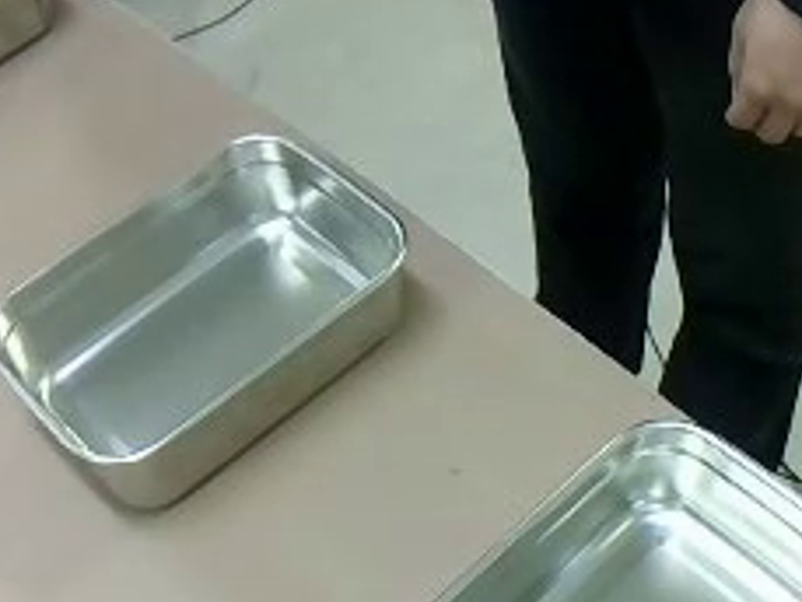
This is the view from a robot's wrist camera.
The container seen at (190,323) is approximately 18.9 cm in width.
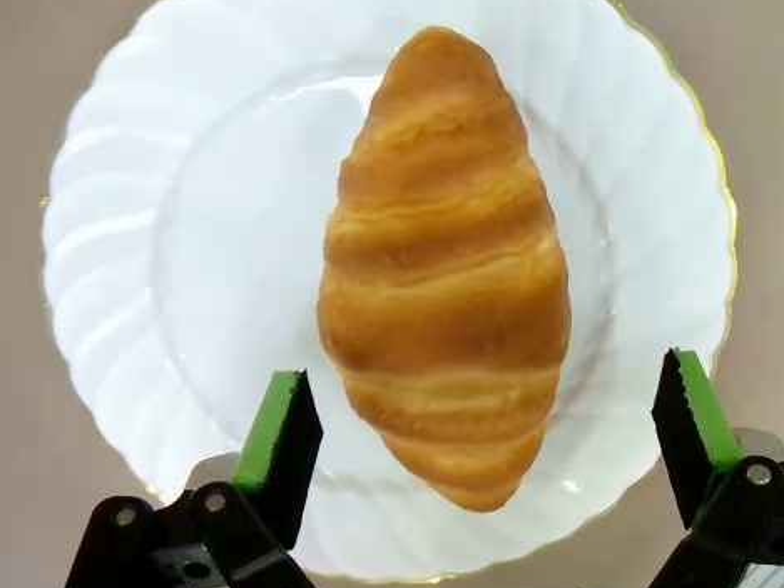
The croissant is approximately 6.4 cm in width.
